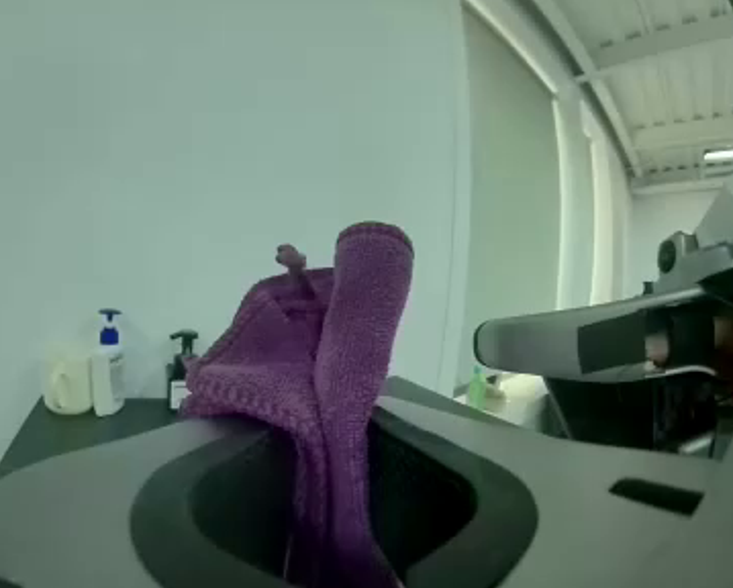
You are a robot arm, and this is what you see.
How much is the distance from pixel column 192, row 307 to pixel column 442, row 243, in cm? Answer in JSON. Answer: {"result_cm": 76.4}
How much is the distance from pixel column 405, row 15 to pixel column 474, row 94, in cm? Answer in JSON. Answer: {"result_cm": 74.6}
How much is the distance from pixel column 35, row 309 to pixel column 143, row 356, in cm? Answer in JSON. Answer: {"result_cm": 22.1}
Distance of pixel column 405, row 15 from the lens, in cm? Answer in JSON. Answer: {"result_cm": 79.8}
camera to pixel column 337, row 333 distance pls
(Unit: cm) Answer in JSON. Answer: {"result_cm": 9.9}
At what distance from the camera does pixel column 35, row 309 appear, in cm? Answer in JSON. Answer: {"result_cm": 35.9}
